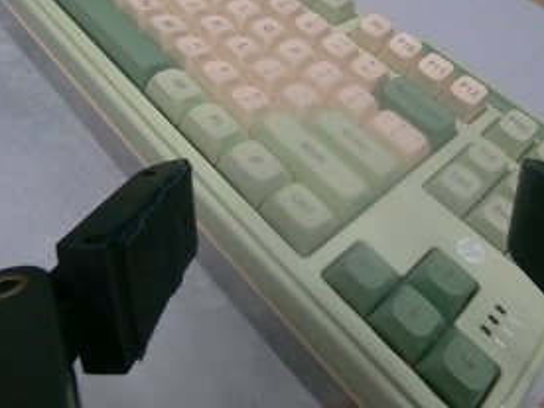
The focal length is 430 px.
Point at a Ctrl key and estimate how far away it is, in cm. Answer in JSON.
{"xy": [296, 215], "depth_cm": 14.0}
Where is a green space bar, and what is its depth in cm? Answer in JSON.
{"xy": [136, 58], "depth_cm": 17.1}
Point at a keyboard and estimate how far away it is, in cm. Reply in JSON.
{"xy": [355, 146], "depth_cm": 16.4}
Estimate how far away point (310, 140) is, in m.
0.161
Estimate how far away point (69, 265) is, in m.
0.064
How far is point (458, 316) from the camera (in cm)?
13.6
